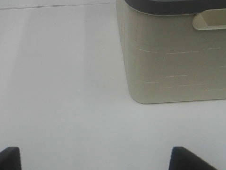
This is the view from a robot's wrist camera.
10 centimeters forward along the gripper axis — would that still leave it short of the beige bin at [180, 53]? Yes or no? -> Yes
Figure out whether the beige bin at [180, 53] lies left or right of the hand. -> right
